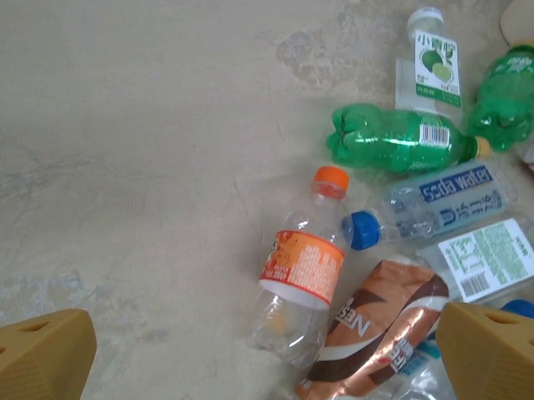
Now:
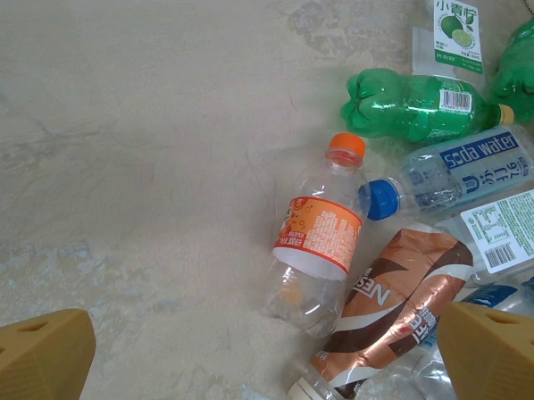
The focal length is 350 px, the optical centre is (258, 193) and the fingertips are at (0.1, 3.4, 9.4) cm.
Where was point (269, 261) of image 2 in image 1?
[256, 290]
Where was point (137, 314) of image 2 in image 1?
[126, 344]
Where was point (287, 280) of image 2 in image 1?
[272, 312]
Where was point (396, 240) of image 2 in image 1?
[377, 271]
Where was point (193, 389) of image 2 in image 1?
out of view
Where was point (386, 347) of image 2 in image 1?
[365, 377]
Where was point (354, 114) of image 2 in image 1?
[338, 146]
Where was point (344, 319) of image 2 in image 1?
[326, 348]
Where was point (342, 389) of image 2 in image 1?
out of view
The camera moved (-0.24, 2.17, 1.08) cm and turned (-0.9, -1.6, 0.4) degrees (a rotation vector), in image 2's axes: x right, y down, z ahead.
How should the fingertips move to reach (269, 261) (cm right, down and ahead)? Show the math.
In image 1: (256, 290)
Lens distortion: small
Without the rotation = (256, 290) rotated by (0.9, 1.6, -0.4) degrees = (266, 284)
Parallax in y = 284 - 261 = 23 px
Pixels from centre = 284 - 193 = 91 px
Depth = (focal length · move down - pixels from centre · move ahead) / parallax = (350 · 2.17 - 91 · 1.08) / 23 = (759.5 - 98.28) / 23 = 661.22 / 23 = 28.7 cm
Right of the camera = (x - centre x) · depth / focal length = (269 - 258) · 28.7 / 350 = 0.9 cm
Down from the camera = (y - centre y) · depth / focal length = (261 - 193) · 28.7 / 350 = 5.6 cm
From the fingertips = (right, down, depth) - fingertips = (0.9, 5.6, 28.7) - (0.1, 3.4, 9.4) = (0.8, 2.2, 19.3) cm
Between the fingers? no
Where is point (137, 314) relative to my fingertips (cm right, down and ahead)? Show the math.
In image 1: (126, 344)
Lens distortion: small
Without the rotation = (126, 344) rotated by (0.9, 1.6, -0.4) degrees = (139, 337)
Parallax in y = 337 - 314 = 23 px
Pixels from centre = 337 - 193 = 144 px
Depth = (focal length · move down - pixels from centre · move ahead) / parallax = (350 · 2.17 - 144 · 1.08) / 23 = (759.5 - 155.52) / 23 = 603.98 / 23 = 26.3 cm
Right of the camera ≈ -9.3 cm
Down from the camera ≈ 9.2 cm
From the fingertips = (right, down, depth) - fingertips = (-9.3, 9.2, 26.3) - (0.1, 3.4, 9.4) = (-9.4, 5.8, 16.9) cm
Between the fingers? no
